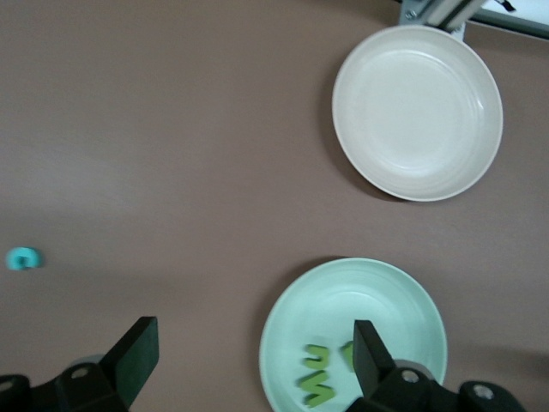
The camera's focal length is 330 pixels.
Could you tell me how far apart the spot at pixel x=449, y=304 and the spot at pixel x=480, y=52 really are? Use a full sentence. Going straight from the spot at pixel x=449, y=304 to the spot at pixel x=480, y=52 covers 30.7 cm.
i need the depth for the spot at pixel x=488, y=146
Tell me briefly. The spot at pixel x=488, y=146 sits 38.4 cm from the camera.
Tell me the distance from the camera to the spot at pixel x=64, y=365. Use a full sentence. Seen from the camera, the spot at pixel x=64, y=365 lies at a depth of 33.0 cm.
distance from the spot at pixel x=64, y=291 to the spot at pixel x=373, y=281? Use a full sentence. From the spot at pixel x=64, y=291 to the spot at pixel x=373, y=281 it is 32.1 cm.
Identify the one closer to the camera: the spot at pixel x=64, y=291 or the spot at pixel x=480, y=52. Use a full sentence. For the spot at pixel x=64, y=291 versus the spot at pixel x=480, y=52, closer to the camera is the spot at pixel x=64, y=291.
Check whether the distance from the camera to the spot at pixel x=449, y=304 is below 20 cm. Nope.
